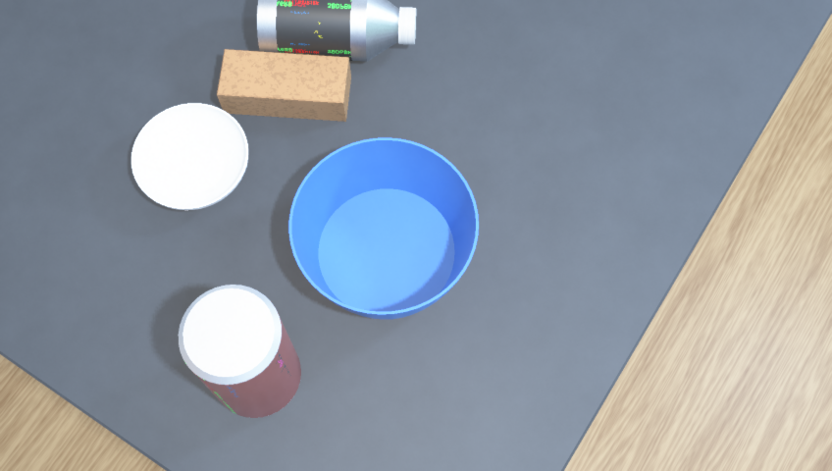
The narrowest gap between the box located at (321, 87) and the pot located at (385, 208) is 55 mm.
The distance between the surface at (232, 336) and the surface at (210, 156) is 223 mm.
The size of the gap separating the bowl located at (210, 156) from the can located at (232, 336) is 101 mm.
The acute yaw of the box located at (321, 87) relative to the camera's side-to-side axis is 4 deg.
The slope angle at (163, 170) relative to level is 26 deg.
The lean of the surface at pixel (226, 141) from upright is 57 deg.
